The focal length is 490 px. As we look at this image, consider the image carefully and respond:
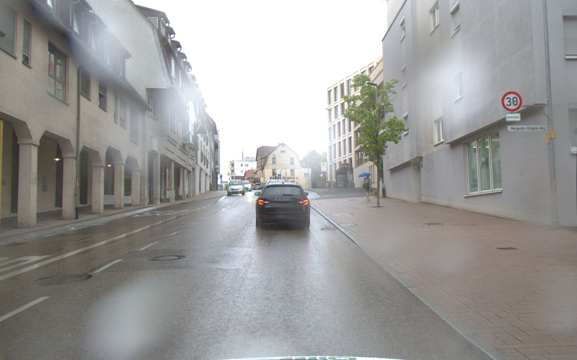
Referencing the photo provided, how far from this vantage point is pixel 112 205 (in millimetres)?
31725

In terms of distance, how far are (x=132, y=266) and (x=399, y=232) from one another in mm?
7513

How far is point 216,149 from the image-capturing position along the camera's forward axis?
261ft

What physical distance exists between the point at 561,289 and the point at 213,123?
207ft

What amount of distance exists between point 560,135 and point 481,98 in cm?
435

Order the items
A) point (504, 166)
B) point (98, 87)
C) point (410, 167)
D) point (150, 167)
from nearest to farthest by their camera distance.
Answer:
point (504, 166) → point (98, 87) → point (410, 167) → point (150, 167)

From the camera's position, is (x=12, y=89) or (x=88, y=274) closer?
(x=88, y=274)

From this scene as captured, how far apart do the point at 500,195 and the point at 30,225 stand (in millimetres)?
16649

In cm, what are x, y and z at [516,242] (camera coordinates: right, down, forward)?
(534, 149, 1158)

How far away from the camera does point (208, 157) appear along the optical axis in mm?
61485

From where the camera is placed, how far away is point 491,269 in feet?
26.7

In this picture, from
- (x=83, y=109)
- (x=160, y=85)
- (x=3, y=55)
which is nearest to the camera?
(x=3, y=55)

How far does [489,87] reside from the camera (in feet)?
57.4

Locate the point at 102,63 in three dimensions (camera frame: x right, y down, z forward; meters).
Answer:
(-9.47, -5.39, 24.03)

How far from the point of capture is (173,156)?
3729cm

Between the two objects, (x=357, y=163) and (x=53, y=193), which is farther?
(x=357, y=163)

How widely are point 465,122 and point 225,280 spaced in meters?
15.2

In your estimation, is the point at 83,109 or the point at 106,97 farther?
the point at 106,97

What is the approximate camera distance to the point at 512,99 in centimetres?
1386

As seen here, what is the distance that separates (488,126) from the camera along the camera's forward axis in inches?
708

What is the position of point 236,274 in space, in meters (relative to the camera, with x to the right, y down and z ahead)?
(-0.95, 1.55, 8.08)

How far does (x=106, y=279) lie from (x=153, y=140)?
26.1m

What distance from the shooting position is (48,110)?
59.9 feet
